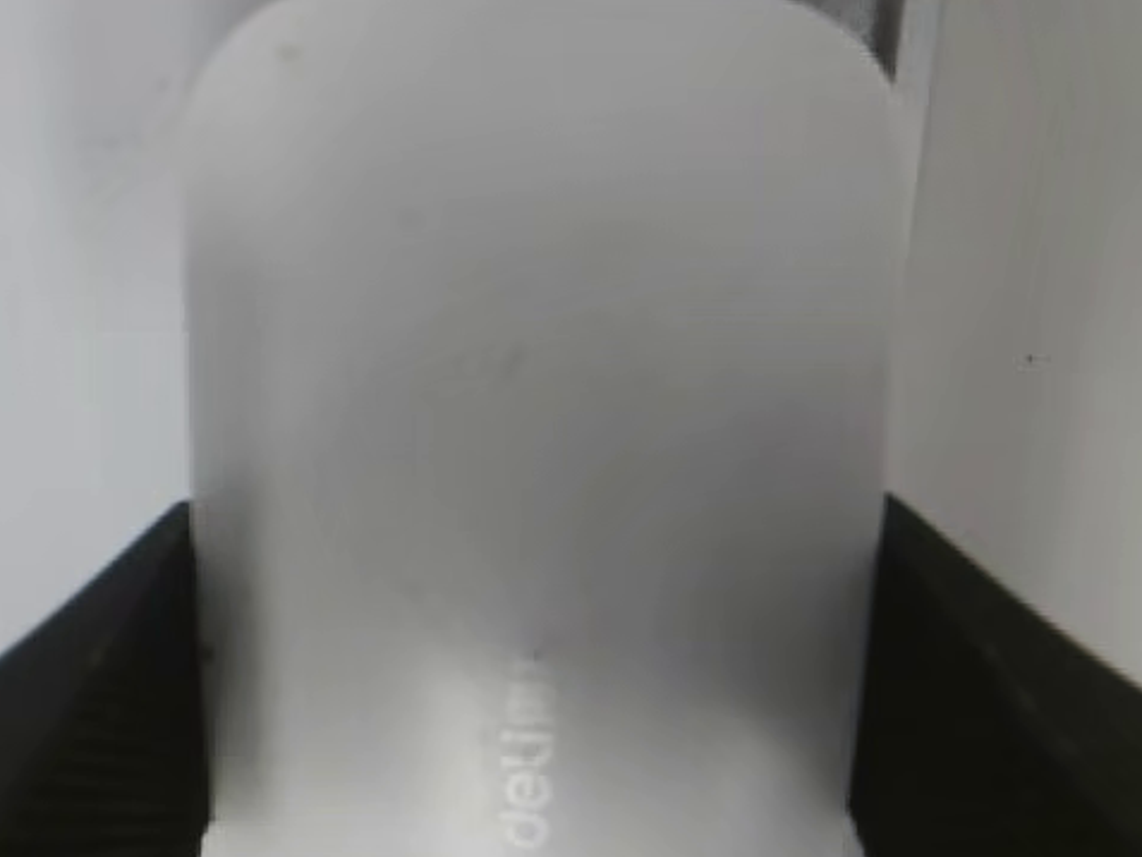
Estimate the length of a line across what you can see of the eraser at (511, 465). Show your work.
Real span ≈ 6.0 cm
Endpoints: (195, 464), (882, 468)
Span in the image = √((882 − 195)² + (468 − 464)²) = 687 px
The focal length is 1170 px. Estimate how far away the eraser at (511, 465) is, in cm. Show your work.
Distance from the camera = focal length × real span / span in the image = 1170 × 6.0 / 687 = 10.2 cm
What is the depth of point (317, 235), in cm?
9.7
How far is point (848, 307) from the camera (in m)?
0.099
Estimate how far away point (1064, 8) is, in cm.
15.2
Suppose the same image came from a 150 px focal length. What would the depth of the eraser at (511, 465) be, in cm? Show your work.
Distance from the camera = focal length × real span / span in the image = 150 × 6.0 / 687 = 1.3 cm
